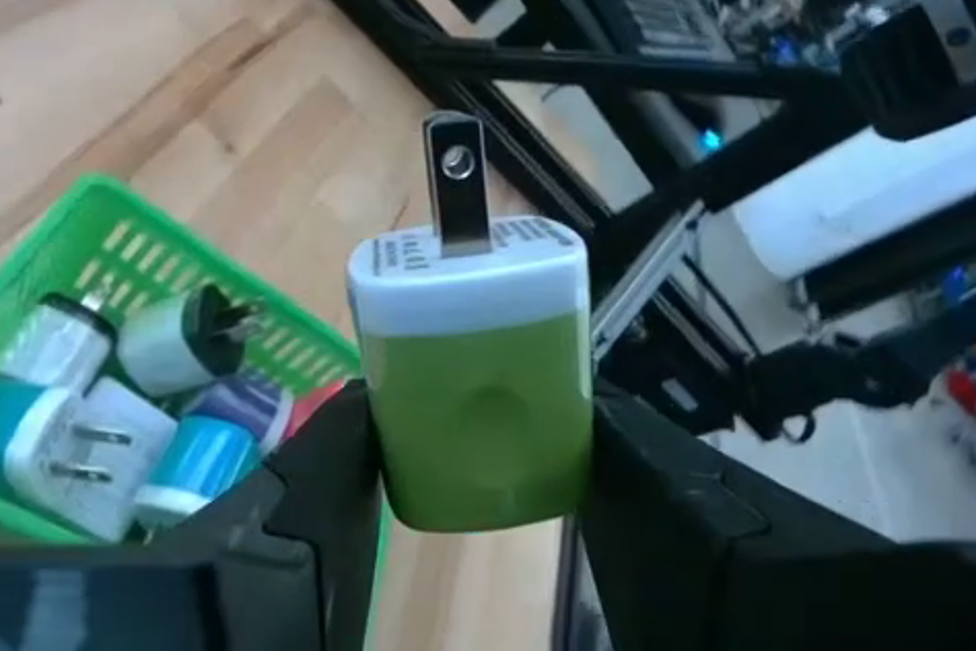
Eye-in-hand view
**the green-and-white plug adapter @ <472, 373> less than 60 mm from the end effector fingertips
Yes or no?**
Yes

